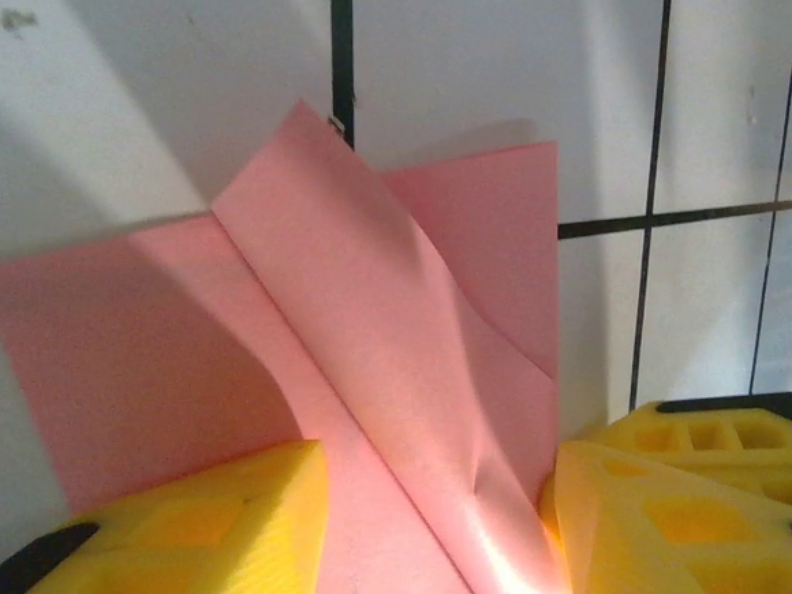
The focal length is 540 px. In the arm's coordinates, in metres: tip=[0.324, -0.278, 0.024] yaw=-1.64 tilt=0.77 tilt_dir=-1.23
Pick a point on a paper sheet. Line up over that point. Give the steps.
Paper sheet: pixel (339, 348)
Where the gripper would land: (421, 455)
Gap right in the image ≈ -0.014 m
Gap up in the image ≈ 0.022 m
Image right, in the arm's axes = (cos(yaw), sin(yaw)) = (cos(-1.64), sin(-1.64)) = (-0.069, -0.998)
Image up, in the arm's axes = (-sin(yaw), cos(yaw)) = (0.998, -0.069)
Move = gap right × image right + gap up × image up = -0.014 × (-0.069, -0.998) + 0.022 × (0.998, -0.069) = (0.023, 0.012) m
New position = tip + move = (0.324, -0.278) + (0.023, 0.012) = (0.347, -0.266) m
Distance to move = √(0.023² + 0.012²) = 0.026 m
Lined up to begin with (within 0.02 m)? 0.026 ≥ 0.02, so no
